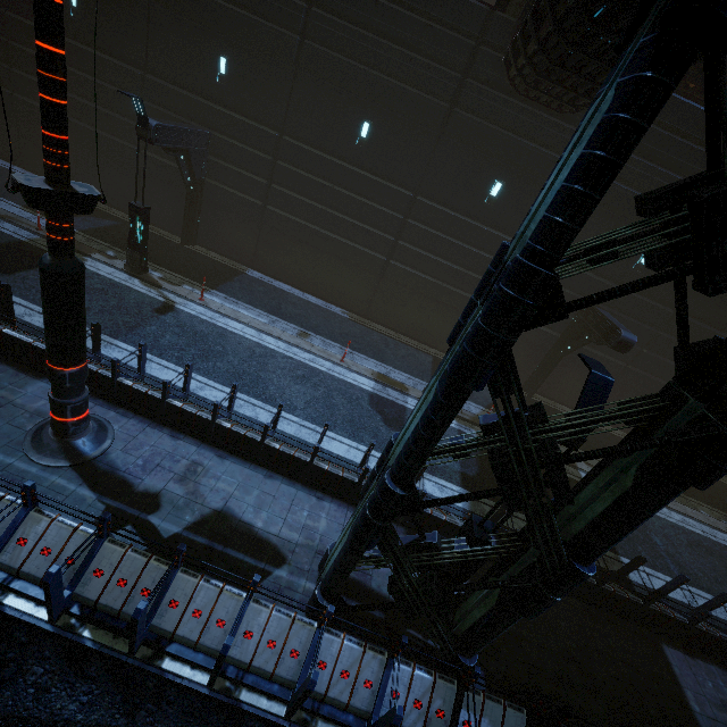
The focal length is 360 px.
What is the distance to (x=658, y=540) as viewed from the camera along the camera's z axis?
12.0m

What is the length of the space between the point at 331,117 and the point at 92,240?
34.7ft

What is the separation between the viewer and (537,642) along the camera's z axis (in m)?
7.58

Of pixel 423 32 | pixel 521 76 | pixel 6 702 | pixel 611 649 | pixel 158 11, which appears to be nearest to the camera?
pixel 6 702

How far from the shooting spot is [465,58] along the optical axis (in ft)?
41.5

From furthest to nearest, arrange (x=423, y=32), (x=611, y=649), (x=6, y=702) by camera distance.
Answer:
(x=423, y=32)
(x=611, y=649)
(x=6, y=702)

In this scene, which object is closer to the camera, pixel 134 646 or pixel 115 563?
pixel 134 646

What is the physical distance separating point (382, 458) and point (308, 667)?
326 cm

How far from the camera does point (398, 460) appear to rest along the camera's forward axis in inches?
181

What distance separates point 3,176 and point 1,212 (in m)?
4.40

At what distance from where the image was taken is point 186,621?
538 cm

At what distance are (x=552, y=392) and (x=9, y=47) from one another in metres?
28.2

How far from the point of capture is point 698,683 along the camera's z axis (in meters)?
8.18

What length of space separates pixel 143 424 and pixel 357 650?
643 centimetres

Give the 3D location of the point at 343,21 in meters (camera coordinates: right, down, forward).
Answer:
(-0.70, -12.09, 12.83)

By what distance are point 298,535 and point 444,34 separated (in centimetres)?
1617

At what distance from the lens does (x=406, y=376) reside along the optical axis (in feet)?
48.2

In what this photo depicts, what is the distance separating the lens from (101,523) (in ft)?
17.4

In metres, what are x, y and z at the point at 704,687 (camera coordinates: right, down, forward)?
(7.65, 7.27, 8.15)

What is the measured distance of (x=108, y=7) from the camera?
13969 millimetres

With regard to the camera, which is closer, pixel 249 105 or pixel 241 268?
pixel 249 105

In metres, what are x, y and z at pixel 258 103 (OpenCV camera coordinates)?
(-4.21, -10.40, 14.57)
